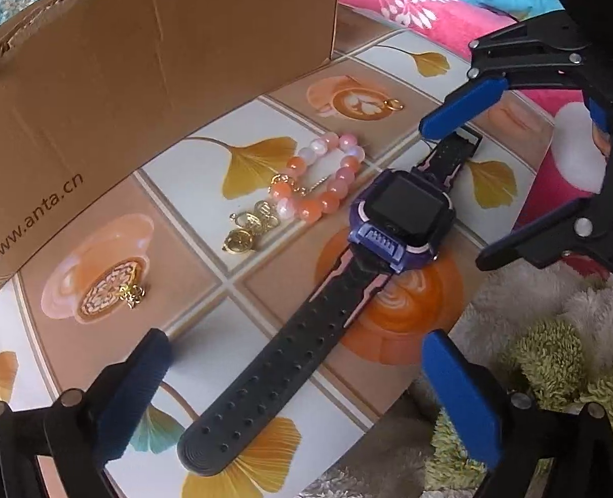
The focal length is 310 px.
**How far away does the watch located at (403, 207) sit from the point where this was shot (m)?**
0.129 m.

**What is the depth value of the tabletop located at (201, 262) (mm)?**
130 mm.

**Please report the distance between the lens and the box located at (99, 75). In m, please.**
0.101 m.

